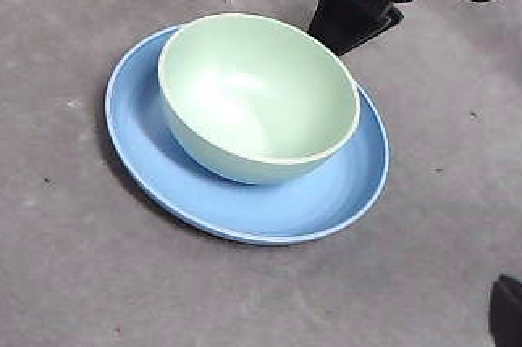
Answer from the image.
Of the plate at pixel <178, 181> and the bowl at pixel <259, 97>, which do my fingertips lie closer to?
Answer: plate
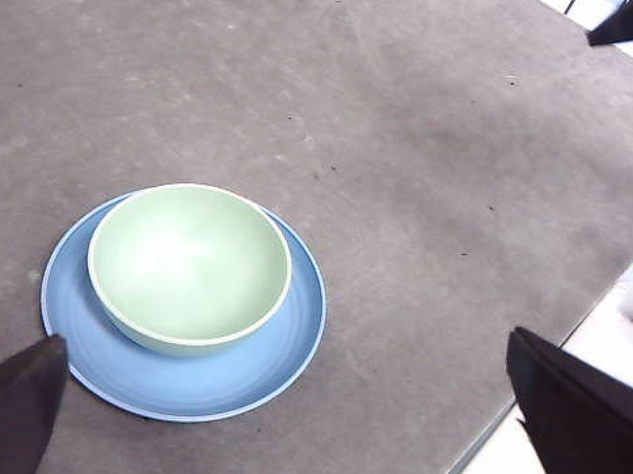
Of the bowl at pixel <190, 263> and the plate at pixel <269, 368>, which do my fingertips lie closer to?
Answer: plate
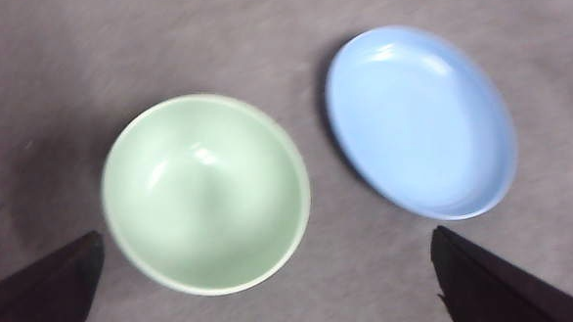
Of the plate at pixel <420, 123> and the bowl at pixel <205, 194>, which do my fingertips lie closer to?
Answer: bowl
